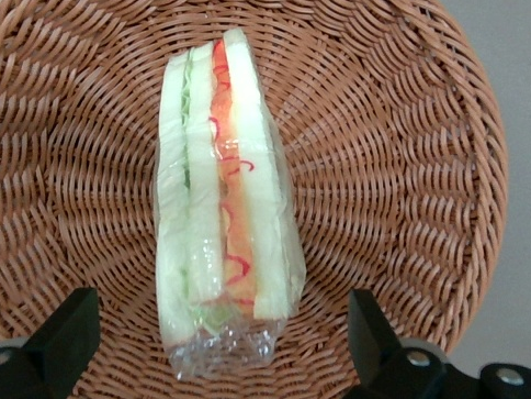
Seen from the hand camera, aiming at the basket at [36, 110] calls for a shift up.
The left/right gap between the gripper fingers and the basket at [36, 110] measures 0.11 m to the left.
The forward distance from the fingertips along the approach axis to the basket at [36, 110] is 0.09 m.
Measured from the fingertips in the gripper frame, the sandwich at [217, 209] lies 0.00 m to the left, 0.03 m up and 0.00 m forward.
